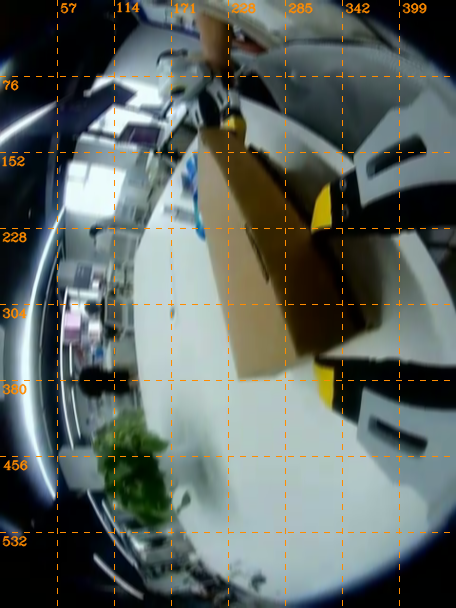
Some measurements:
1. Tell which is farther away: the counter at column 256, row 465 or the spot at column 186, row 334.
the spot at column 186, row 334
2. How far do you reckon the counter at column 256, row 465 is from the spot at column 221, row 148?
48.4 cm
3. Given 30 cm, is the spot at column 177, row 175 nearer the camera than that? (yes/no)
no
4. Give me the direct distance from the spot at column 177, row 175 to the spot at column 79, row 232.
594.7 cm
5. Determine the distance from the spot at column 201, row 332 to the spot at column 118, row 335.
269.6 cm
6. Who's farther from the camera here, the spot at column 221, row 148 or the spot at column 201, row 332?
the spot at column 201, row 332
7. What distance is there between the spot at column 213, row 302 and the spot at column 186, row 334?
14.9 cm
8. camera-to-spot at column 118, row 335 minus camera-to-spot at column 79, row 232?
-207.1 cm
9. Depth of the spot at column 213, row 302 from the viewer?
44.1 cm
